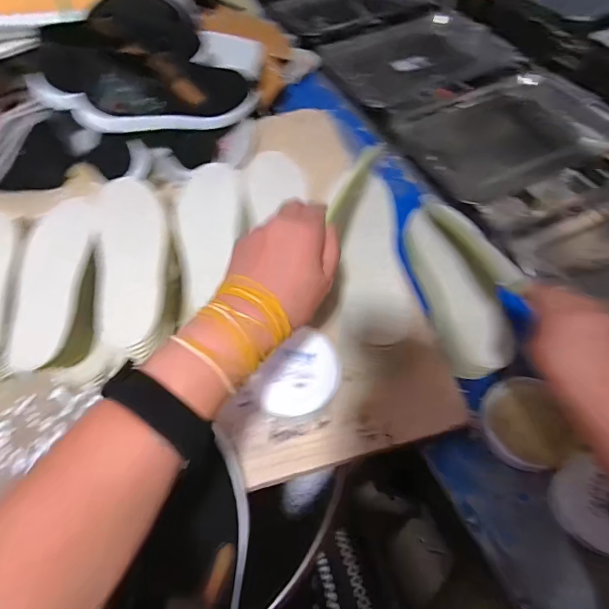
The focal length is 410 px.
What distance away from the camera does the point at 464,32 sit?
93.6 centimetres

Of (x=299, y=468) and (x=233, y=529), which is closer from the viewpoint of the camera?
(x=233, y=529)

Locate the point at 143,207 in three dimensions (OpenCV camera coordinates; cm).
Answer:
(-21.5, -13.0, 54.6)

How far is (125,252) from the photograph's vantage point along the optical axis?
19.73 inches

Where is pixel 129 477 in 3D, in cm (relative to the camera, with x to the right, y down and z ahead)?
(-8.8, 8.7, 20.6)

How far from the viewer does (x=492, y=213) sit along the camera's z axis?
64.6 centimetres

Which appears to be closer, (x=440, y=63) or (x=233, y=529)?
(x=233, y=529)

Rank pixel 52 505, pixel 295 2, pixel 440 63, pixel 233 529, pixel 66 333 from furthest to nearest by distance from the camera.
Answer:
pixel 295 2, pixel 440 63, pixel 66 333, pixel 233 529, pixel 52 505

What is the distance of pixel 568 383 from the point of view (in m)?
0.34

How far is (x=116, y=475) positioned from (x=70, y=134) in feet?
2.10

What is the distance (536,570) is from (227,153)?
703 mm

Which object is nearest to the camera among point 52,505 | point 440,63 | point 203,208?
point 52,505

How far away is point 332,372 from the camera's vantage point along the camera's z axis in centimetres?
44.3

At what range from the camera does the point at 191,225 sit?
1.783 ft

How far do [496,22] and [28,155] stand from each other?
1118 millimetres

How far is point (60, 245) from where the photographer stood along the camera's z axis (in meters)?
0.51

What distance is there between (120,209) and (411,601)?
980 millimetres

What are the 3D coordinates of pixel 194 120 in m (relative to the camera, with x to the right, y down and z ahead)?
(-0.170, -0.284, 0.629)

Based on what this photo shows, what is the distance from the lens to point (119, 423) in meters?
0.21

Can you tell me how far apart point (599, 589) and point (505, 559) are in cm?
8.8

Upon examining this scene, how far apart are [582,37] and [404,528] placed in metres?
1.17

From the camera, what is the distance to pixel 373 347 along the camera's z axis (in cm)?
44.7

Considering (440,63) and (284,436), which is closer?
(284,436)
